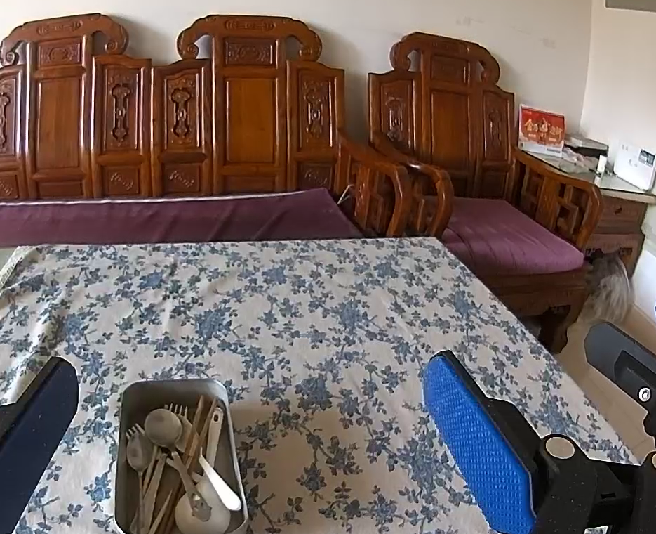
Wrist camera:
Along the camera's viewing axis, the spot at pixel (x=504, y=185) is 1.78 metres out.
Along the camera's viewing axis, the spot at pixel (x=506, y=193) is 1.78 metres out.
Along the camera's viewing axis, the spot at pixel (x=97, y=363) is 0.54 metres out.
Along the camera's viewing axis, the spot at pixel (x=140, y=190) is 1.41 metres out.
Along the camera's viewing axis, the spot at pixel (x=326, y=318) is 0.72 metres out.
